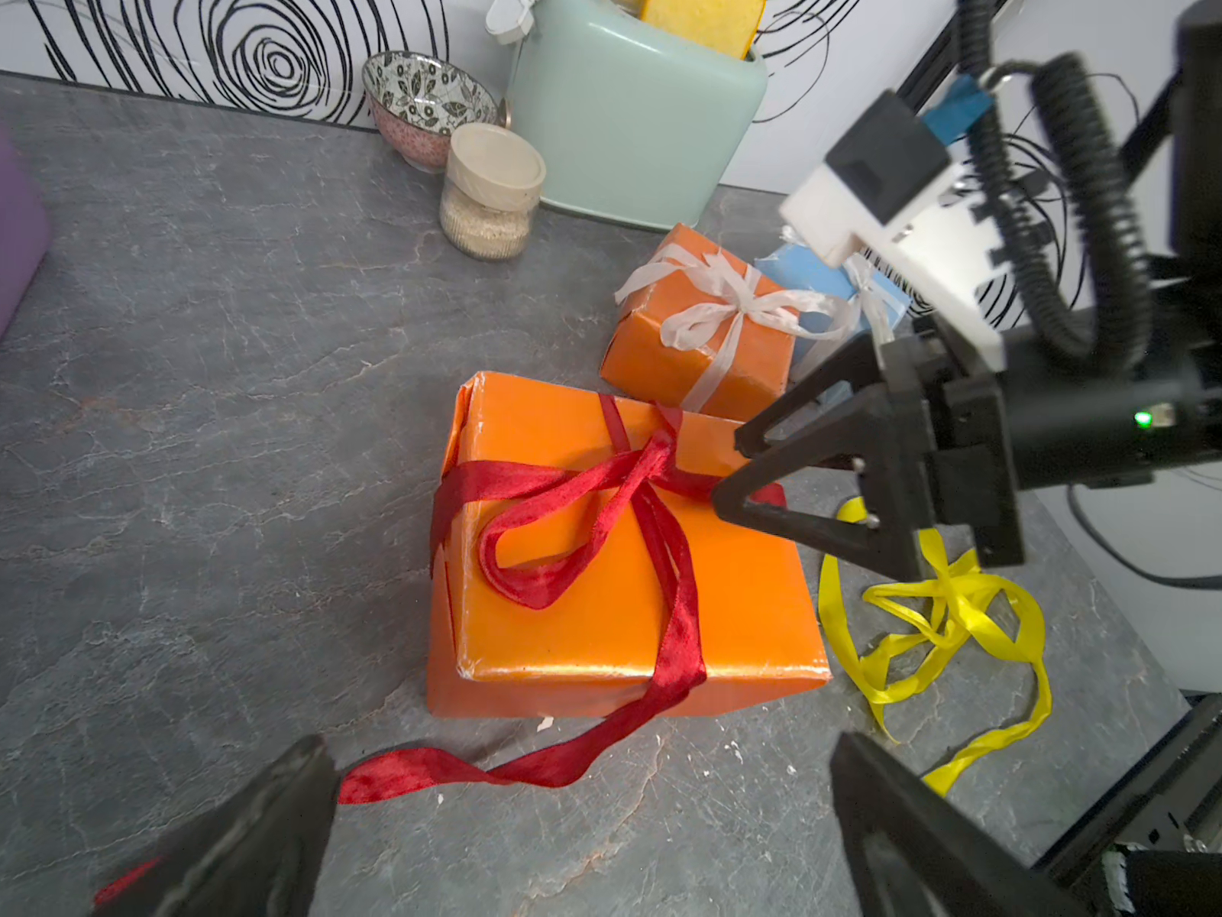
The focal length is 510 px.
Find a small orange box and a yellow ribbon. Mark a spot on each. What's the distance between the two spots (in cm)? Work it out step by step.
Small orange box: pixel (644, 358), depth ≈ 40.3 cm
Yellow ribbon: pixel (951, 593), depth ≈ 43.8 cm
Difference across the image ≈ 32.3 cm
Depth difference = 43.8 − 40.3 = 3.5 cm
Distance = √(difference across the image² + depth difference²) = √(32.3² + 3.5²) = 32.5 cm
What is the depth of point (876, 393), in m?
0.18
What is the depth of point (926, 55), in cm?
66.7
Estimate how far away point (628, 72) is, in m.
0.42
